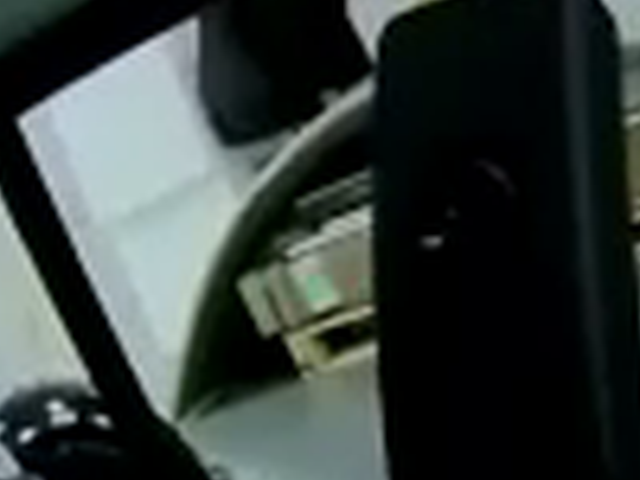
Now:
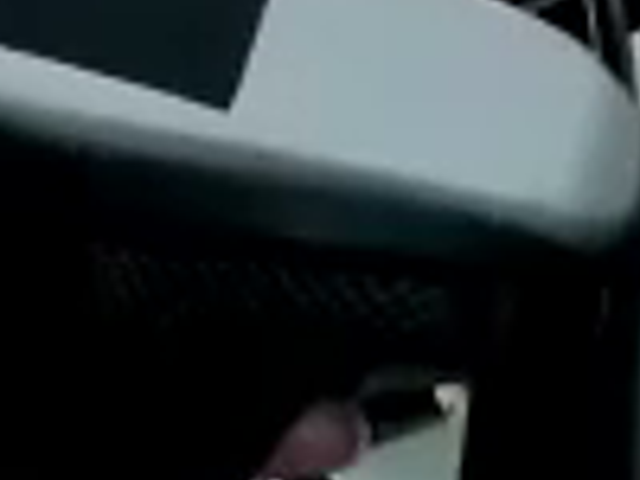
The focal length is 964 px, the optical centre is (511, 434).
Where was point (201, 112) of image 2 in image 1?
out of view
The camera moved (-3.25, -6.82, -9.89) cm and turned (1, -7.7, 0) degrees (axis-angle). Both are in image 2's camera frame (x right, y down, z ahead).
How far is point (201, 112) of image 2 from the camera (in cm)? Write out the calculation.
In image 1: out of view, so can't triangulate
Depth by eye ≈ 8.7 cm
